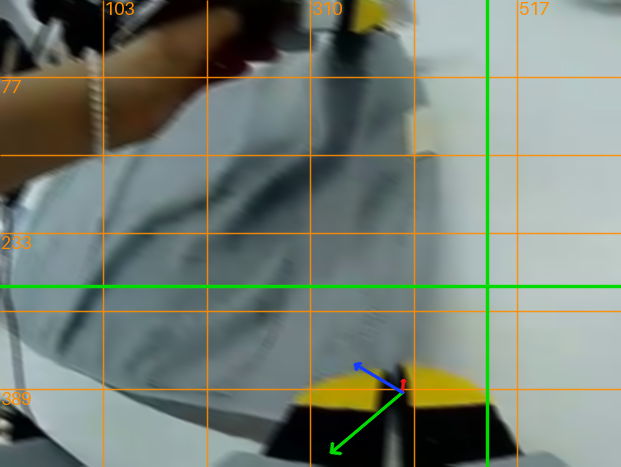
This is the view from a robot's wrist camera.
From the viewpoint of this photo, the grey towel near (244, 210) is 262mm away.
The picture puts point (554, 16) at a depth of 254mm.
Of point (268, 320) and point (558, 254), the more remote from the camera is point (268, 320).
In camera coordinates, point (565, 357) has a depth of 134mm.
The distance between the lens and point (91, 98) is 141mm.
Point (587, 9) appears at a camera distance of 242mm.
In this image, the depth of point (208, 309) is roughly 235mm.
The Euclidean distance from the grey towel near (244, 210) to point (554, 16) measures 351mm.
